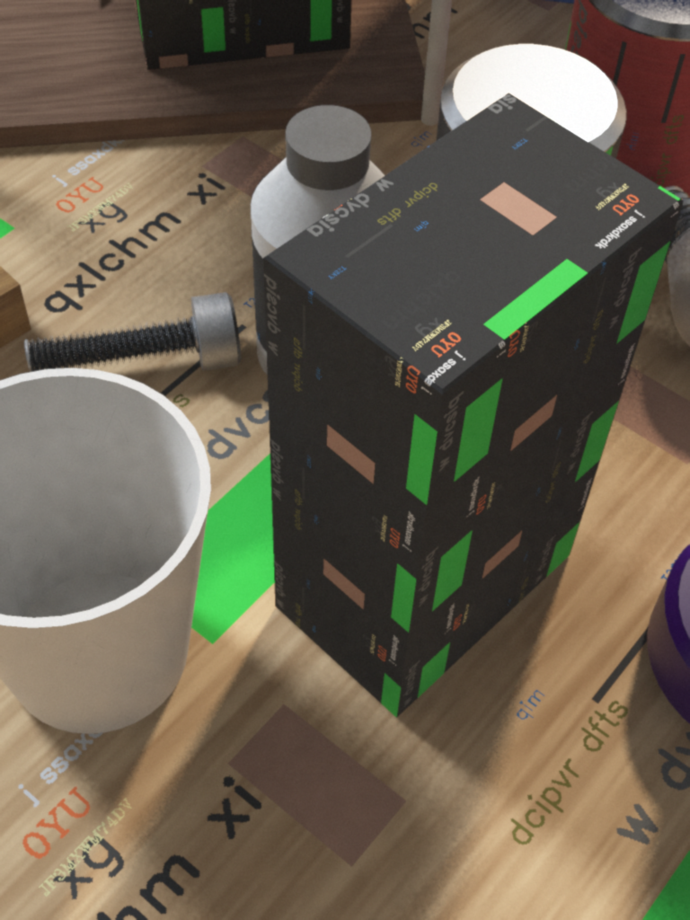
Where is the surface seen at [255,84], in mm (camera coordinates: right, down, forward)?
(-43, -183, 627)

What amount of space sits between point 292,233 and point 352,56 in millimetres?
216

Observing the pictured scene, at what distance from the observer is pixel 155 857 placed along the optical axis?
1.367 ft

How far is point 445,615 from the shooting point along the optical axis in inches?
16.31

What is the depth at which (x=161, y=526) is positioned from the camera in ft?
1.441

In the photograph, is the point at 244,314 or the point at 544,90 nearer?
the point at 544,90

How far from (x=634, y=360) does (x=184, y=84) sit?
0.843 feet

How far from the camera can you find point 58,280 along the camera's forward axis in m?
0.564

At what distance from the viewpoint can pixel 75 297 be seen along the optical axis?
0.558 m

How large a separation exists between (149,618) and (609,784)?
17.0 centimetres

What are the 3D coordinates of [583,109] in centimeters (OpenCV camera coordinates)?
(8.4, -12.3, 45.3)

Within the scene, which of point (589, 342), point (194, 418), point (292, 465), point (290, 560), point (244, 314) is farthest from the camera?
point (244, 314)

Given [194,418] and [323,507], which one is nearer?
[323,507]

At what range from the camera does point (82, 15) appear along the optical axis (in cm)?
65.5

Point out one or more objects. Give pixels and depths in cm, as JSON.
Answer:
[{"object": "cup", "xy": [93, 543], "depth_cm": 46.1}]

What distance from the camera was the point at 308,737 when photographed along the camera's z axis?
442mm

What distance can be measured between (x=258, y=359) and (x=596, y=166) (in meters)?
0.222

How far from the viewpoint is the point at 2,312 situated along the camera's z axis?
1.730ft
